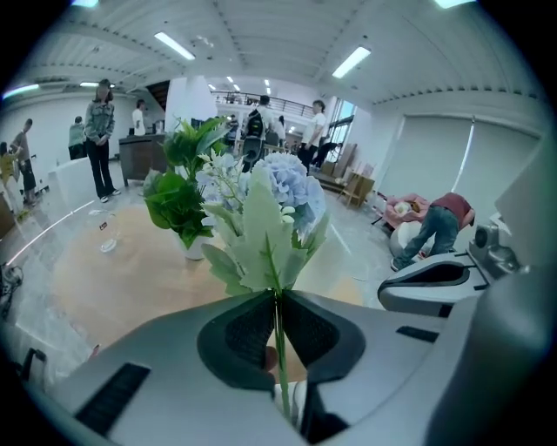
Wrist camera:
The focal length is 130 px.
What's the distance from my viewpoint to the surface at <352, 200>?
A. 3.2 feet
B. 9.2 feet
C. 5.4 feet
B
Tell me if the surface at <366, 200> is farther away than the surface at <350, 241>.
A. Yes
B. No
A
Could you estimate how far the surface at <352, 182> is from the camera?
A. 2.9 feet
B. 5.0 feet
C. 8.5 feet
C
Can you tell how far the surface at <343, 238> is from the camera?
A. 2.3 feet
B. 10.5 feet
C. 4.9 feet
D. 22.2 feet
C
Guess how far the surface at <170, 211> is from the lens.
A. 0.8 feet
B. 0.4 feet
A
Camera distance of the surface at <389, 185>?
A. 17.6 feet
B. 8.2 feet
B
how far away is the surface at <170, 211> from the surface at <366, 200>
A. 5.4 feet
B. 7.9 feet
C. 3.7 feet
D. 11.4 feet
D
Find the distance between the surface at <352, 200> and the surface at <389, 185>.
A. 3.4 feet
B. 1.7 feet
A
